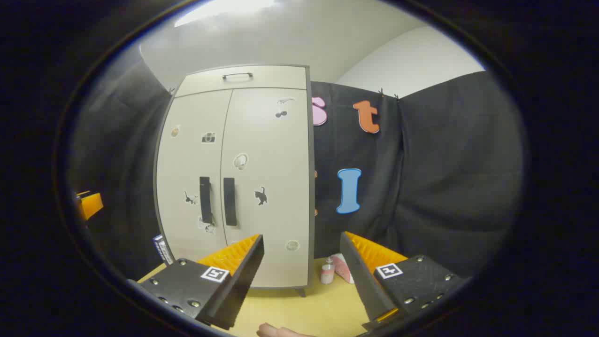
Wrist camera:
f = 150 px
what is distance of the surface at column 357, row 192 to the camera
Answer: About 71.3cm from the camera.
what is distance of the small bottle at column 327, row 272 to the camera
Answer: About 50.1cm from the camera.
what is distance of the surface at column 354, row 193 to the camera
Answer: About 71.3cm from the camera.
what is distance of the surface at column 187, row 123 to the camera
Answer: About 38.4cm from the camera.
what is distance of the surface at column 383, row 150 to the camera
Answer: About 73.0cm from the camera.
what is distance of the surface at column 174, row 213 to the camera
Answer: About 36.6cm from the camera.
